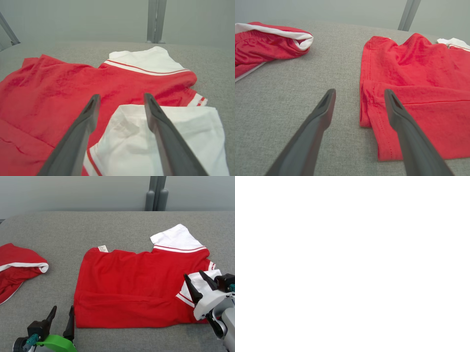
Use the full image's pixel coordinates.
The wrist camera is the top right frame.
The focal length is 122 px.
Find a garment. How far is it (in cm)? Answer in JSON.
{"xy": [434, 88], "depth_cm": 17.0}
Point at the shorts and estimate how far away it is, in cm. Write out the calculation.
Position in the image: (245, 47)
Edges: (235, 23), (255, 69)
Span in pixels = sqrt((255 - 235)^2 + (69 - 23)^2) = 50 px
Physical span: about 7.4 cm
Distance = focal length * physical span / span in pixels = 122 * 7.4 / 50 = 18.1 cm
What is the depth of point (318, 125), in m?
0.07
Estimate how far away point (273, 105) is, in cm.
15.4
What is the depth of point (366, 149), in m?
0.14
